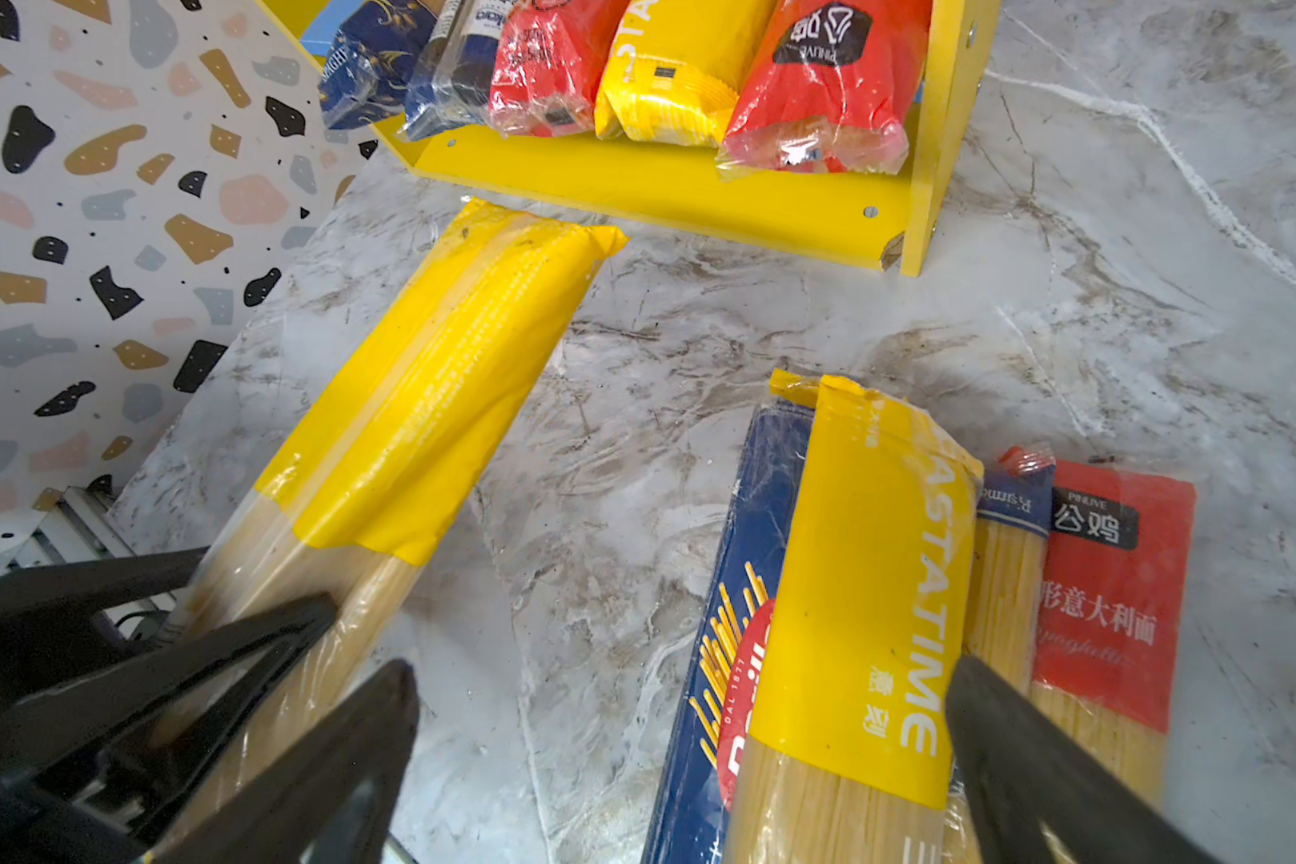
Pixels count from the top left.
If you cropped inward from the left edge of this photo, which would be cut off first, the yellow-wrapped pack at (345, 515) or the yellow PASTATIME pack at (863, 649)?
the yellow-wrapped pack

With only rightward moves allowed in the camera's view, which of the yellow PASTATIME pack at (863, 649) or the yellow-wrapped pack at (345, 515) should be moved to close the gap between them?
the yellow-wrapped pack

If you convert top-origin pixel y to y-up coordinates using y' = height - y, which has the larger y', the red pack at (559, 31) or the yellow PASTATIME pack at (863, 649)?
the red pack

